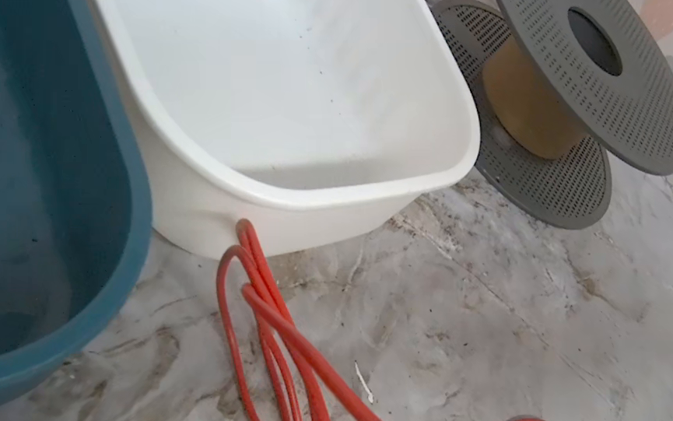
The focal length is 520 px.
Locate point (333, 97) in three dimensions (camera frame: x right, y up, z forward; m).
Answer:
(-0.002, 0.056, 0.317)

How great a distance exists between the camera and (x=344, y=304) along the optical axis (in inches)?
9.78

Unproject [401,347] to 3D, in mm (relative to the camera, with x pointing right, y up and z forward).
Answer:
(32, -64, 253)

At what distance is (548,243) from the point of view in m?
0.368

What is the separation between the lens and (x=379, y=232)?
286 mm

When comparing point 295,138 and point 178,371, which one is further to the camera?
point 295,138

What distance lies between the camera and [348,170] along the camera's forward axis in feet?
0.965

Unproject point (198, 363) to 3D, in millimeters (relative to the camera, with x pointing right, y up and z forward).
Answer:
(-54, -56, 196)

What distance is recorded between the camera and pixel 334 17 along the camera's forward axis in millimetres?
321

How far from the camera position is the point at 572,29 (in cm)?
39.7

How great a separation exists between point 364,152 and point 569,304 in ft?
0.556

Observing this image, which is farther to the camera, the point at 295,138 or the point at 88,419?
the point at 295,138

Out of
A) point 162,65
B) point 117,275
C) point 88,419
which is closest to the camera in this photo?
point 117,275

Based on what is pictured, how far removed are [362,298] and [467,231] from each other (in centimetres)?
10.1

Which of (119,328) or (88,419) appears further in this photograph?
(119,328)

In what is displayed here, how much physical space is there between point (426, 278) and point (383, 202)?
84 mm

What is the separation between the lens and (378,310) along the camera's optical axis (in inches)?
10.15

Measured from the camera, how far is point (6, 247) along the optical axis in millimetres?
180

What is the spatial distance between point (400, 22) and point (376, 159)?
63 millimetres

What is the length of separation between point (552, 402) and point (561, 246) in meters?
0.120

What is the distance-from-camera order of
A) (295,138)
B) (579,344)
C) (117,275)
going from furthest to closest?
(579,344), (295,138), (117,275)

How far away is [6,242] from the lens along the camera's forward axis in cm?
18.2

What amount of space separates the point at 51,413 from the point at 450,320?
197mm
